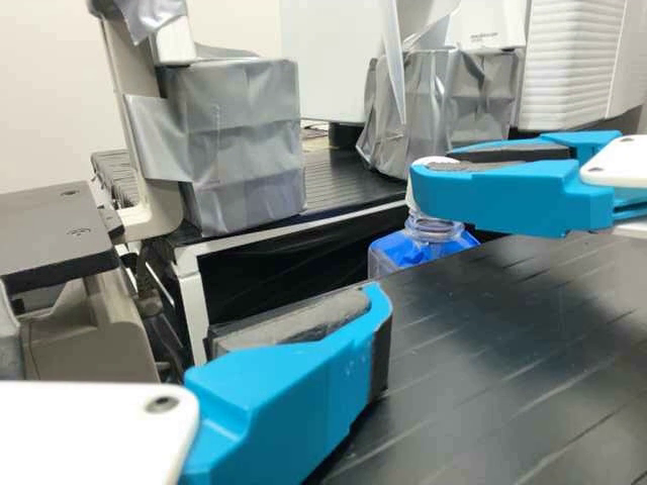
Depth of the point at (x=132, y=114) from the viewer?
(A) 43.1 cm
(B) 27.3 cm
(B)
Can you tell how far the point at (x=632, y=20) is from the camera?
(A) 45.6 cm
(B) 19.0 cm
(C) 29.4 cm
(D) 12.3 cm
(A)
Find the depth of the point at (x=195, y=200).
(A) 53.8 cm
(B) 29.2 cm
(B)
